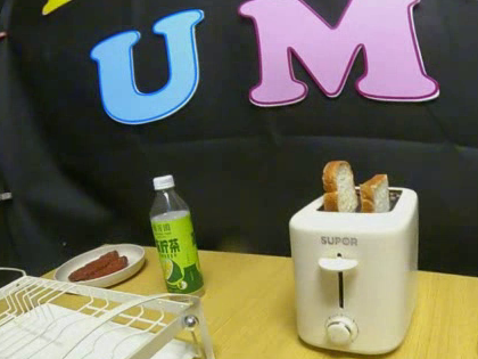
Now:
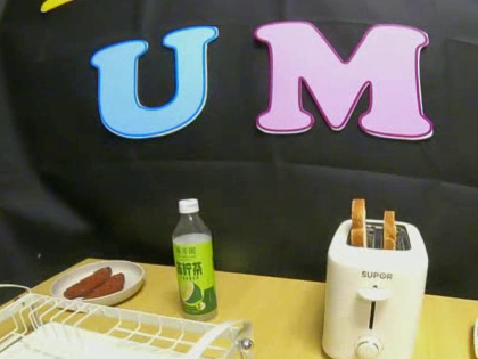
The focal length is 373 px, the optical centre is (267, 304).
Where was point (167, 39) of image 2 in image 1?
[157, 26]
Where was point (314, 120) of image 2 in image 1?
[308, 88]
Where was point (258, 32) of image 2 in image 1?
[242, 8]
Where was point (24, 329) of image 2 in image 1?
[17, 310]
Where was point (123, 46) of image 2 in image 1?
[118, 37]
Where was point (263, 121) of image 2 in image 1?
[256, 94]
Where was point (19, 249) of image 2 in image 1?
[45, 238]
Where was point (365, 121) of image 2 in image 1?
[363, 85]
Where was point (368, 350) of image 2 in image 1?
[338, 333]
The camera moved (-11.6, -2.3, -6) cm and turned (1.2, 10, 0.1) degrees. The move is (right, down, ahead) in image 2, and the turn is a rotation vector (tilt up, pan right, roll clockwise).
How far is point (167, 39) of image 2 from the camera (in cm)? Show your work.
Match in image 1: (157, 26)
Lens distortion: too large to triangulate
Depth by eye: about 57.6 cm
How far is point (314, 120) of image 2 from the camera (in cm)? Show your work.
Match in image 1: (308, 88)
Lens distortion: too large to triangulate
Depth by eye: about 63.3 cm
